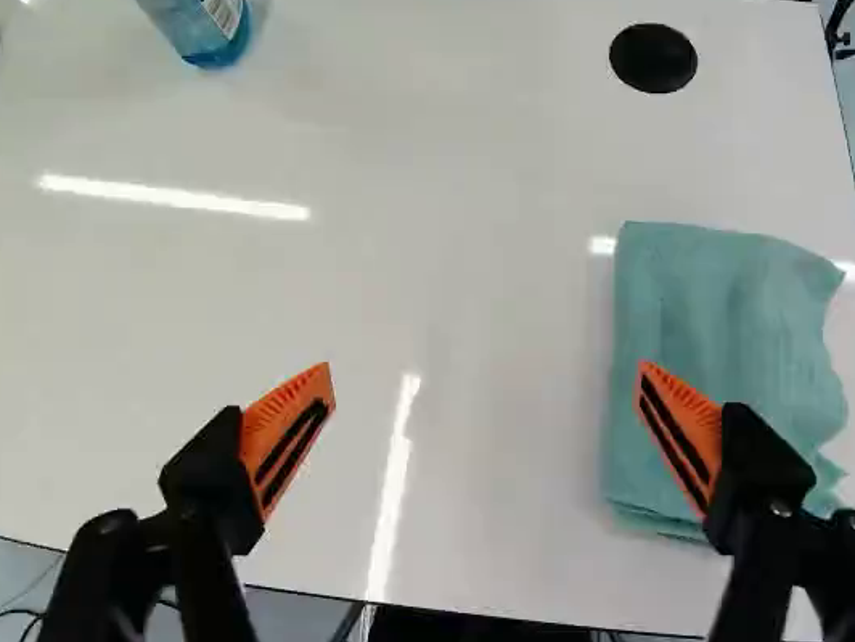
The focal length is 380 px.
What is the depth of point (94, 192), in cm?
36.2
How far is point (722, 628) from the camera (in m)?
0.077
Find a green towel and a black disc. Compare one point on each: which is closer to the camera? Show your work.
Green towel: pixel (724, 308), depth ≈ 30.0 cm
Black disc: pixel (651, 55), depth ≈ 39.6 cm
Compare the depths: 30.0 < 39.6
Closer: green towel
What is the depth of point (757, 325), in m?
0.284
